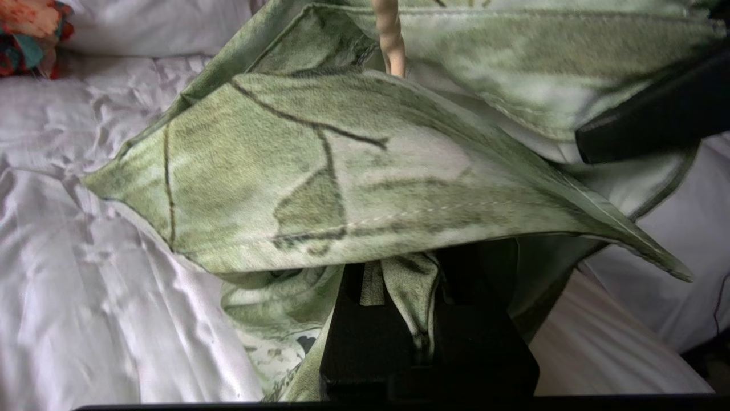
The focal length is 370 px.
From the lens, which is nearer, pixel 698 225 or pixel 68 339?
pixel 68 339

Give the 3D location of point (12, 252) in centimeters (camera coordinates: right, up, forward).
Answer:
(-35.6, -4.1, 36.7)

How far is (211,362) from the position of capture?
1.130 feet

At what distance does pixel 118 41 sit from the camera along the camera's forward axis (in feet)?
2.229

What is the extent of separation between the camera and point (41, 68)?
581mm

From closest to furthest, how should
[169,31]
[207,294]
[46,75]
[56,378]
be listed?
[56,378]
[207,294]
[46,75]
[169,31]

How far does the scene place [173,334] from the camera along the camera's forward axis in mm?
354

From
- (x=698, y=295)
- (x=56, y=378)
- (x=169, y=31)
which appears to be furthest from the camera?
(x=698, y=295)

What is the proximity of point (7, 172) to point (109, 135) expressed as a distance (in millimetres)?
132

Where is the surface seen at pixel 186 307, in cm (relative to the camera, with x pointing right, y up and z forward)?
(-18.4, -10.0, 37.7)

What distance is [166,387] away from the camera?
0.319 m

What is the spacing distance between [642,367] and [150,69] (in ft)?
3.086

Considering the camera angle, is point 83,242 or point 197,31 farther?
point 197,31

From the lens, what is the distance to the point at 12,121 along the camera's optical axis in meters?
0.509

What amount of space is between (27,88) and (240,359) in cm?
56.9

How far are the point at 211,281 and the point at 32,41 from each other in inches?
19.39

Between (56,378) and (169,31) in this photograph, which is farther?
(169,31)

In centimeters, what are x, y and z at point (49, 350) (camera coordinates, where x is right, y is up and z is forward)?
(-27.3, -12.1, 31.4)

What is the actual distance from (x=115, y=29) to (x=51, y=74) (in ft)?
0.460

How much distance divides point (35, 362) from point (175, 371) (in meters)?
0.110

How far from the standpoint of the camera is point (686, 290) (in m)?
0.875

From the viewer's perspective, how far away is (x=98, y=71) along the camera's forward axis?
0.654 metres

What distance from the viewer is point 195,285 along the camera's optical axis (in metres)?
0.397
